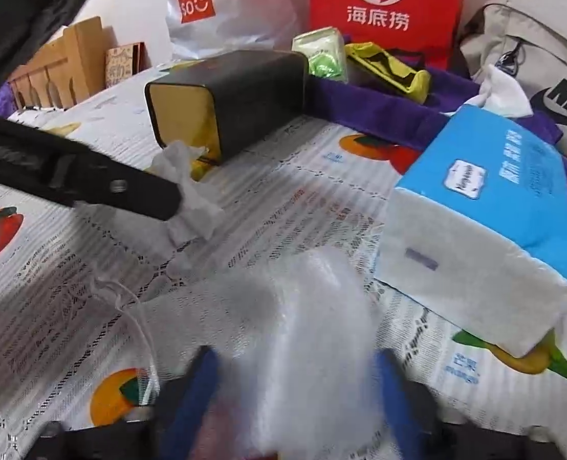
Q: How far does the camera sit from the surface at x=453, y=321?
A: 5.0 in
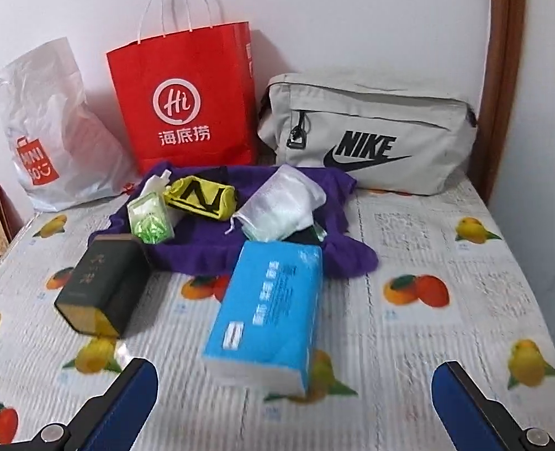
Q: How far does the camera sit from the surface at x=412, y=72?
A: 23.6 in
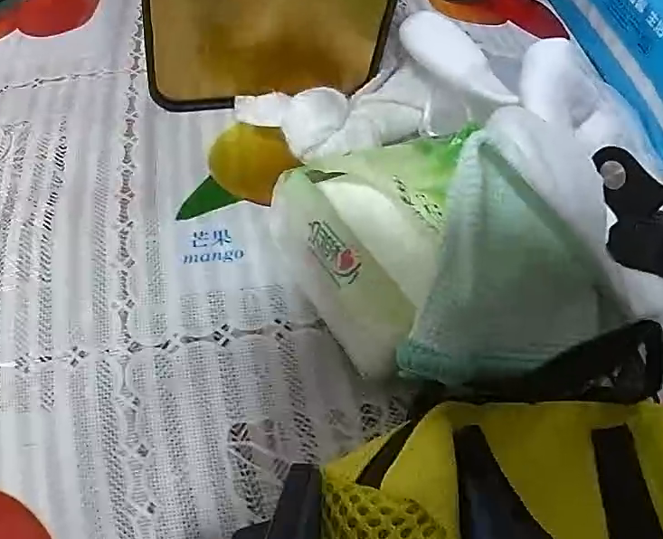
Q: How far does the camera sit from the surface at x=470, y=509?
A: 3.7 in
